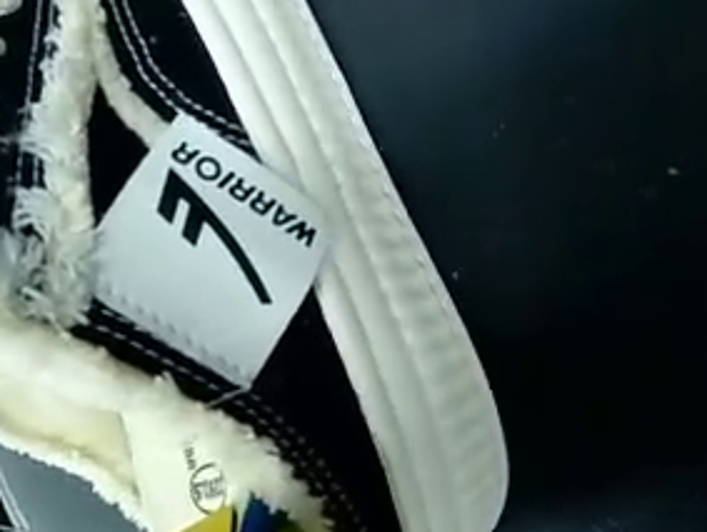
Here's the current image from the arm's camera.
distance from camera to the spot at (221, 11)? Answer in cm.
Roughly 9 centimeters
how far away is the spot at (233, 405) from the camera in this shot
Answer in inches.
Roughly 3 inches
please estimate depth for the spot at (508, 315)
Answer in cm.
Roughly 10 centimeters
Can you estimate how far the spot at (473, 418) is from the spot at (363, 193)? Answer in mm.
Roughly 47 millimeters
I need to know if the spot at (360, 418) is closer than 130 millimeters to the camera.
Yes
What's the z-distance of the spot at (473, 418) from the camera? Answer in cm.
Roughly 9 centimeters
